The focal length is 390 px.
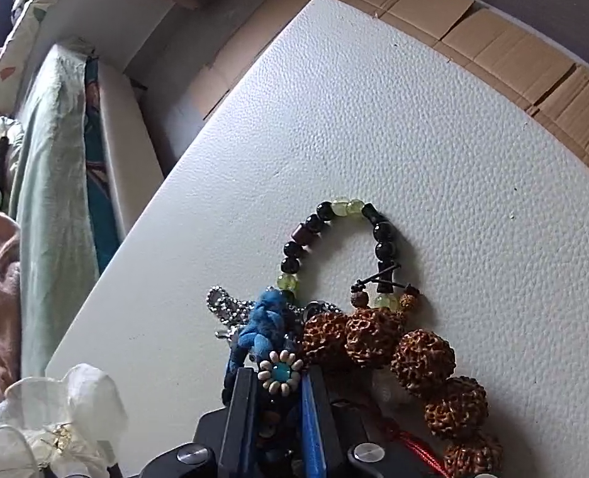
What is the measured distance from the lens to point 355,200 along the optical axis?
146 mm

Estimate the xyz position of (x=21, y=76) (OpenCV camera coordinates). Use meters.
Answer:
(-1.103, -0.713, 1.212)

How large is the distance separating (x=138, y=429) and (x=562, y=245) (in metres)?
0.24

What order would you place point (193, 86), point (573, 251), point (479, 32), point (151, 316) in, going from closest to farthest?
point (573, 251), point (151, 316), point (479, 32), point (193, 86)

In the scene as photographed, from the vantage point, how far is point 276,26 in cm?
100.1

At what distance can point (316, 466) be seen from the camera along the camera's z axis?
0.228 ft

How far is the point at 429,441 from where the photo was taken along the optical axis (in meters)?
0.11

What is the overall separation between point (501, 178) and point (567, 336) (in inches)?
2.17

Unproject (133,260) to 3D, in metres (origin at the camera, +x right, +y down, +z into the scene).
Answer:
(-0.115, 0.014, 0.260)

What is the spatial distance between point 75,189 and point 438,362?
71.4 cm

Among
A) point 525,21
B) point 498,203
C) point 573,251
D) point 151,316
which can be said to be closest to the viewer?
point 573,251

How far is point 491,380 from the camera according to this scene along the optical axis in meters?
0.10

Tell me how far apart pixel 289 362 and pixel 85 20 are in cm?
165.1

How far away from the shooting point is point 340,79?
0.572 ft

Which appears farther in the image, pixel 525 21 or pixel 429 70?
pixel 525 21

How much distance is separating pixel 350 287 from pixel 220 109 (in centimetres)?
15.0

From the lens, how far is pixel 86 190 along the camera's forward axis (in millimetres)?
658

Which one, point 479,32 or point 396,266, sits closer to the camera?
point 396,266

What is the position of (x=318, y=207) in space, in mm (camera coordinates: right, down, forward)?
(9, -13, 156)

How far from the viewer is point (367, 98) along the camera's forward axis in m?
0.16

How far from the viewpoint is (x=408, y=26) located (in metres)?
0.71

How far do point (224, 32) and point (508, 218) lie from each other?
4.313 feet

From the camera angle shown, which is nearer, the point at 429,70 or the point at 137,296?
the point at 429,70
